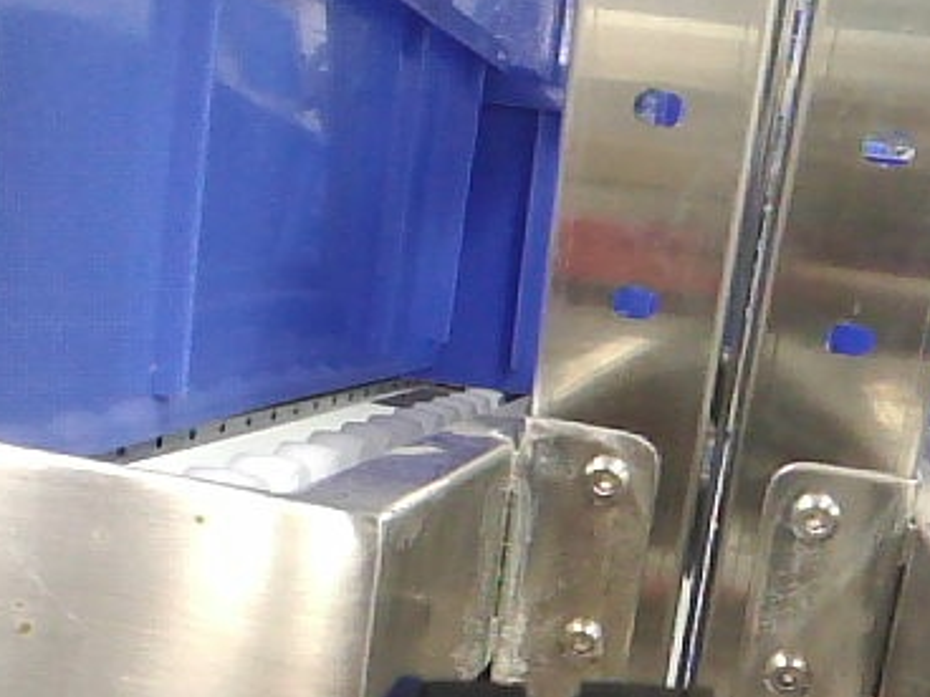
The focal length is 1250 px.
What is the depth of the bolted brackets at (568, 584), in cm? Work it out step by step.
Actual size ≈ 3.8 cm
Endpoints: (508, 577), (638, 593)
Size in the image = √((638 − 508)² + (593 − 577)²) = 131 px
Distance from the camera = focal length × actual size ÷ size in the image = 1250 × 3.8 ÷ 131 = 36.3 cm
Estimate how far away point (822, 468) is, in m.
0.326
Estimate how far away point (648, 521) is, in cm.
34.1
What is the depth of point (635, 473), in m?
0.338
